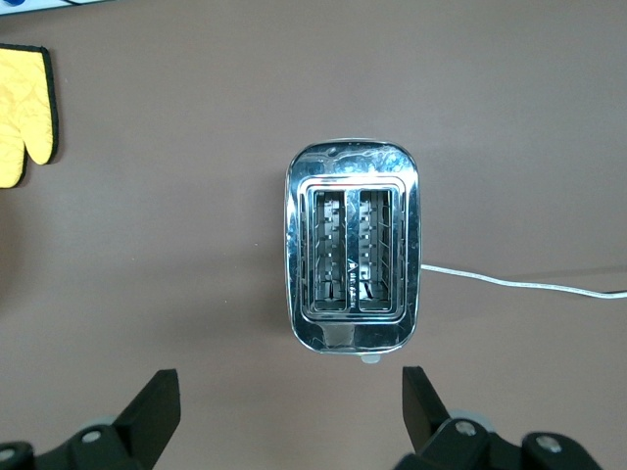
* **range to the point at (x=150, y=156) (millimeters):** 602
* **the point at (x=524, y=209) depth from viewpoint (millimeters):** 581
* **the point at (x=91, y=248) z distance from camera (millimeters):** 622
